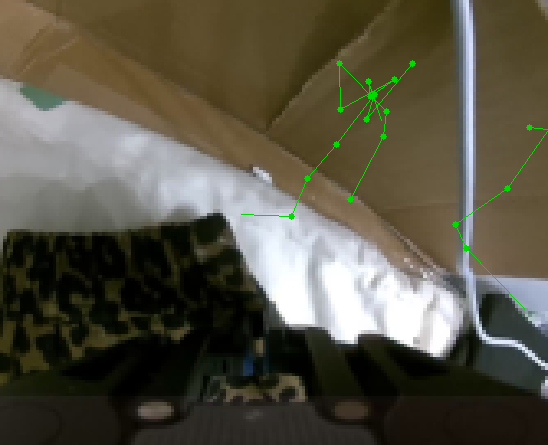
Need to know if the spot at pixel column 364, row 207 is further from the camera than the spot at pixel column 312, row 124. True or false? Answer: True.
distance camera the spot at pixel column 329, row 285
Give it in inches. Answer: Around 9.8 in.
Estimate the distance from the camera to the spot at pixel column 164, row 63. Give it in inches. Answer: Around 8.9 in.
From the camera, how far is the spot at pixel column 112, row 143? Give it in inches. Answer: Around 7.8 in.
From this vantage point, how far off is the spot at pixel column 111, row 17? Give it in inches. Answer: Around 7.9 in.
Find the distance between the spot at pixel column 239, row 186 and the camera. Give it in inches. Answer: Around 9.0 in.
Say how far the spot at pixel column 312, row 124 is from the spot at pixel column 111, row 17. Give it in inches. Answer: Around 7.3 in.
